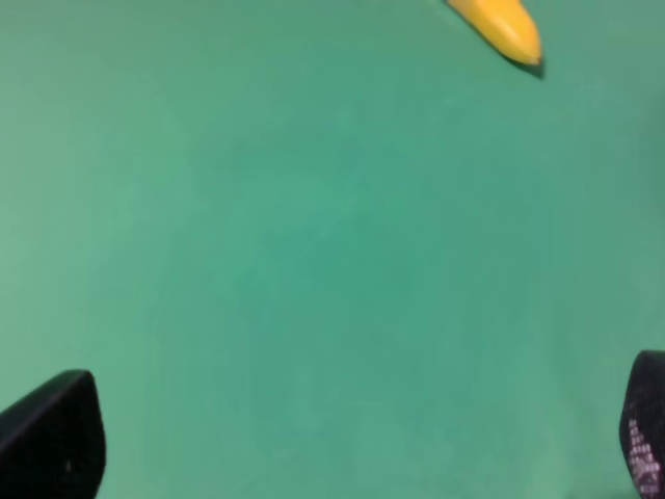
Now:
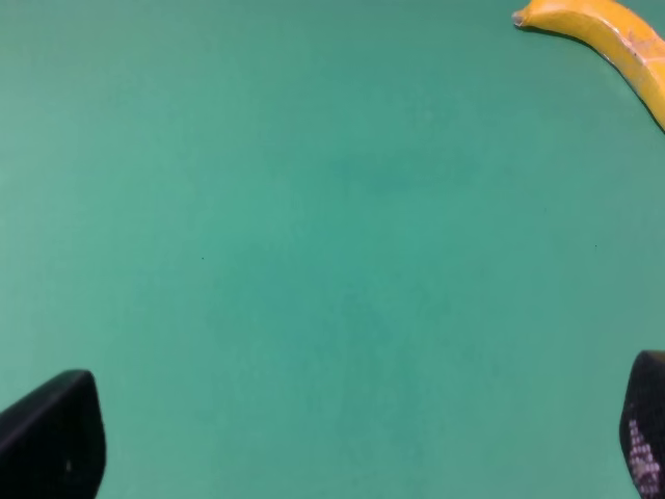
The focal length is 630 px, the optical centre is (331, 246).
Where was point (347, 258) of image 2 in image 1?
[227, 247]
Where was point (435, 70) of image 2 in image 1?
[273, 38]
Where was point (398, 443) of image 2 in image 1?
[316, 415]
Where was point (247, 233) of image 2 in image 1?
[117, 247]
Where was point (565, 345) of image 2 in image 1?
[452, 279]
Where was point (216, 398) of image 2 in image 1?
[122, 424]
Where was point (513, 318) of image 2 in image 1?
[399, 266]
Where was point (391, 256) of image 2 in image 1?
[270, 234]
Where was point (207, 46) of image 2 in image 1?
[27, 60]
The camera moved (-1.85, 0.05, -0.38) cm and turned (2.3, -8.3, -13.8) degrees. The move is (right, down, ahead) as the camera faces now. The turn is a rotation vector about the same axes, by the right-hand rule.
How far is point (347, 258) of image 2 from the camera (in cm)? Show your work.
Match in image 1: (227, 247)
Lens distortion: small
With the camera's turn undone = (227, 247) rotated by (-2.3, 8.3, 13.8) degrees = (318, 258)
Disparity in x = 318 − 347 = -29 px
Pixels from centre = 318 − 331 = -13 px
Depth = (focal length × move right − pixels from centre × move ahead) / disparity = (630 × (-1.85) − (-13) × (-0.38)) / (-29) = (-1165.5 − 4.94) / (-29) = -1170.44 / (-29) = 40.4 cm
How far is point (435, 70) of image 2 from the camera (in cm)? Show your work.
Match in image 1: (273, 38)
Lens distortion: small
With the camera's turn undone = (273, 38) rotated by (-2.3, 8.3, 13.8) degrees = (412, 68)
Disparity in x = 412 − 435 = -23 px
Pixels from centre = 412 − 331 = 81 px
Depth = (focal length × move right − pixels from centre × move ahead) / disparity = (630 × (-1.85) − 81 × (-0.38)) / (-23) = (-1165.5 − (-30.78)) / (-23) = -1134.72 / (-23) = 49.3 cm
